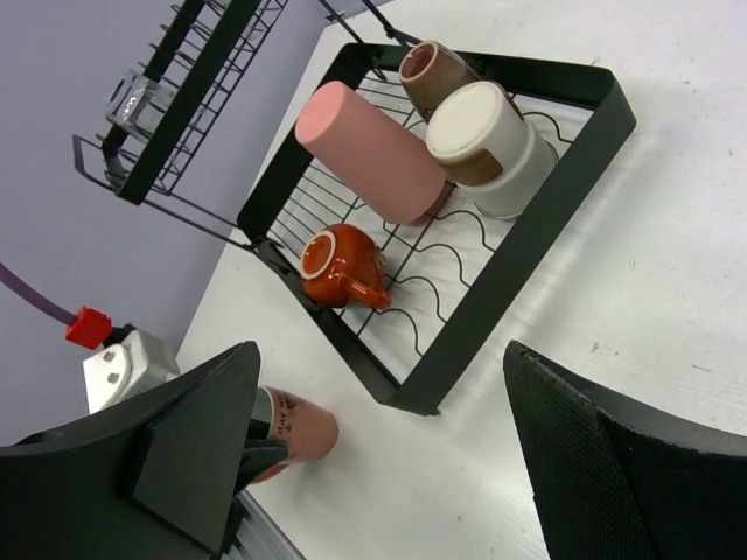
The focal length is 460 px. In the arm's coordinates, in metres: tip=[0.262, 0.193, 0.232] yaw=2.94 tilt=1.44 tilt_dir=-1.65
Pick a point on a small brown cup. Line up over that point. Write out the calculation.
Small brown cup: pixel (432, 70)
Spot straight below the gripper: (610, 442)
Offset right in the image ~ -0.036 m
Offset up in the image ~ 0.282 m
Image right, in the arm's axes = (cos(yaw), sin(yaw)) = (cos(2.94), sin(2.94)) = (-0.980, 0.200)
Image up, in the arm's axes = (-sin(yaw), cos(yaw)) = (-0.200, -0.980)
Move = offset right * image right + offset up * image up = -0.036 * (-0.980, 0.200) + 0.282 * (-0.200, -0.980) = (-0.021, -0.284) m
New position = tip + move = (0.262, 0.193) + (-0.021, -0.284) = (0.241, -0.091) m
Length of the move = sqrt((-0.021)**2 + (-0.284)**2) = 0.285 m
Lined up before the move (within 0.02 m)? 0.285 >= 0.02, so no
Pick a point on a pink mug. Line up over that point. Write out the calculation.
Pink mug: pixel (385, 163)
Spot straight below the gripper: (610, 442)
Offset right in the image ~ -0.102 m
Offset up in the image ~ 0.232 m
Image right, in the arm's axes = (cos(yaw), sin(yaw)) = (cos(2.94), sin(2.94)) = (-0.980, 0.200)
Image up, in the arm's axes = (-sin(yaw), cos(yaw)) = (-0.200, -0.980)
Move = offset right * image right + offset up * image up = -0.102 * (-0.980, 0.200) + 0.232 * (-0.200, -0.980) = (0.054, -0.248) m
New position = tip + move = (0.262, 0.193) + (0.054, -0.248) = (0.316, -0.055) m
Length of the move = sqrt(0.054**2 + (-0.248)**2) = 0.254 m
Lined up before the move (within 0.02 m)? 0.254 >= 0.02, so no
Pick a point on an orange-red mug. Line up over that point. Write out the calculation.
Orange-red mug: pixel (341, 268)
Spot straight below the gripper: (610, 442)
Offset right in the image ~ -0.170 m
Offset up in the image ~ 0.161 m
Image right, in the arm's axes = (cos(yaw), sin(yaw)) = (cos(2.94), sin(2.94)) = (-0.980, 0.200)
Image up, in the arm's axes = (-sin(yaw), cos(yaw)) = (-0.200, -0.980)
Move = offset right * image right + offset up * image up = -0.170 * (-0.980, 0.200) + 0.161 * (-0.200, -0.980) = (0.134, -0.192) m
New position = tip + move = (0.262, 0.193) + (0.134, -0.192) = (0.396, 0.001) m
Length of the move = sqrt(0.134**2 + (-0.192)**2) = 0.234 m
Lined up before the move (within 0.02 m)? 0.234 >= 0.02, so no
